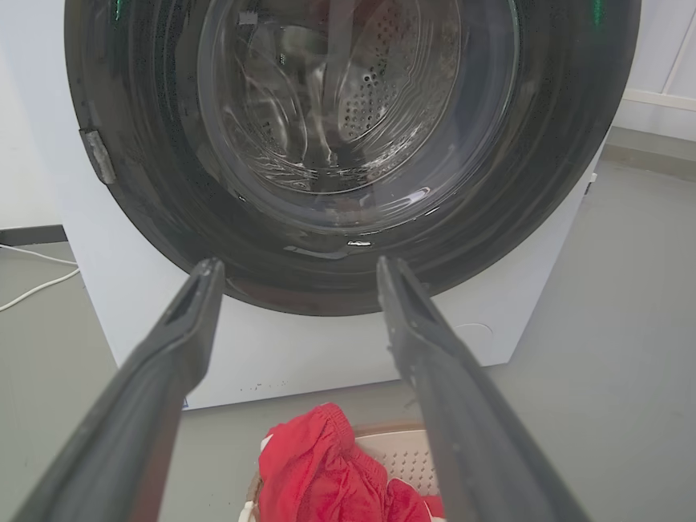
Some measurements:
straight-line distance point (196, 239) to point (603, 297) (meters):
0.868
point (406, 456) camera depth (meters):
0.497
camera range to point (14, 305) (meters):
0.806
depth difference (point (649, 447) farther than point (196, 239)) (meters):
0.209
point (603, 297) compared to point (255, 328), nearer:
point (255, 328)
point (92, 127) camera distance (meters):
0.310
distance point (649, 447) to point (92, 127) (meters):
0.825
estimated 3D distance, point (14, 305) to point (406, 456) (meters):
0.881
